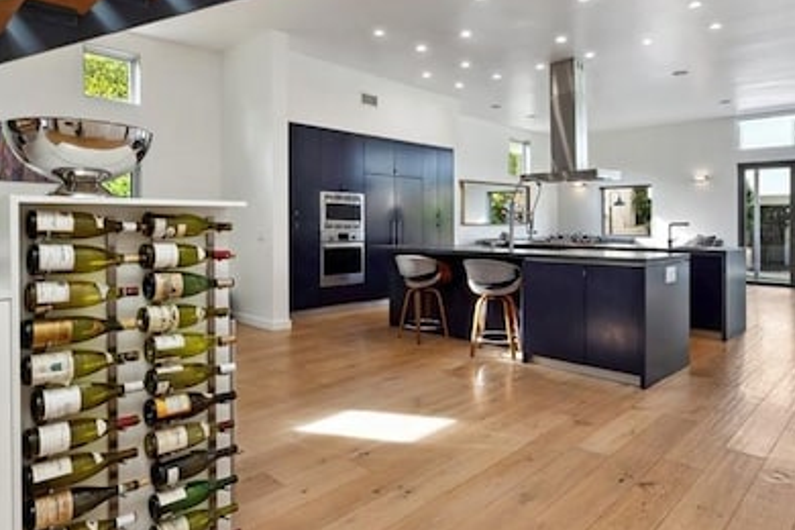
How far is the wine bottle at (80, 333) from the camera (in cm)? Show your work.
Endpoints: (21, 336), (137, 326)
Physical size ≈ 33.0 cm
Size in the image = √((137 − 21)² + (336 − 326)²) = 116 px
Focal length ≈ 540 px
Distance = focal length × physical size / size in the image = 540 × 33.0 / 116 = 153.6 cm
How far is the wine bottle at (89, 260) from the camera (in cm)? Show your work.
Endpoints: (27, 259), (136, 256)
Physical size ≈ 31.3 cm
Size in the image = √((136 − 27)² + (259 − 256)²) = 109 px
Distance = focal length × physical size / size in the image = 540 × 31.3 / 109 = 155.1 cm
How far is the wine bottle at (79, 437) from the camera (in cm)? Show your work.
Endpoints: (23, 445), (139, 422)
Physical size ≈ 32.9 cm
Size in the image = √((139 − 23)² + (445 − 422)²) = 118 px
Distance = focal length × physical size / size in the image = 540 × 32.9 / 118 = 150.6 cm
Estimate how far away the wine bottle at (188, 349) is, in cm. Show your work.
Endpoints: (143, 350), (234, 340)
Physical size ≈ 29.8 cm
Size in the image = √((234 − 143)² + (350 − 340)²) = 92 px
Distance = focal length × physical size / size in the image = 540 × 29.8 / 92 = 174.9 cm
